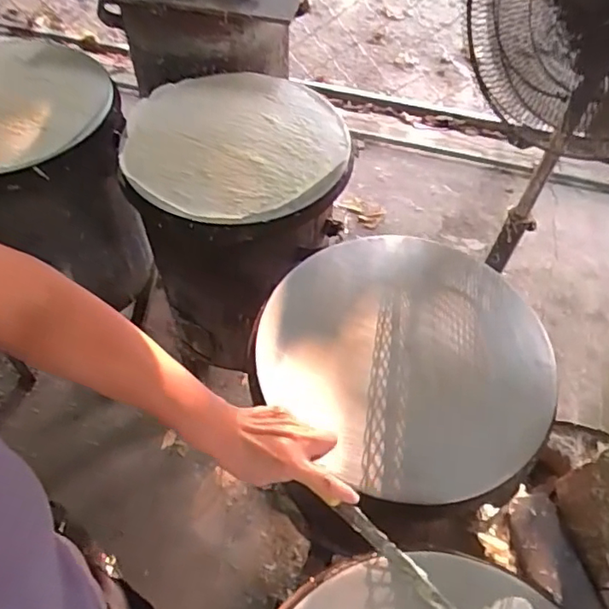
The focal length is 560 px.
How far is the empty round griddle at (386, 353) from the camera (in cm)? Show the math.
Endpoints: (255, 370), (557, 370)
True size ~ 40.9 cm
Size in the image = 557 - 255 = 302 px
Distance = focal length * true size / size in the image = 560 * 40.9 / 302 = 75.8 cm
